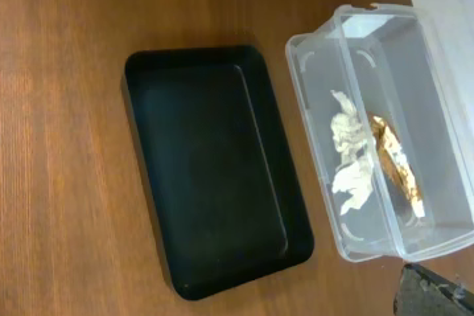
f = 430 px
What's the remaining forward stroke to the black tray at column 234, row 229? About 34.4cm
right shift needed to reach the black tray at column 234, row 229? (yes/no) Yes
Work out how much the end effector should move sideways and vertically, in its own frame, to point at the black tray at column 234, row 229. Right: 4.9cm and down: 25.4cm
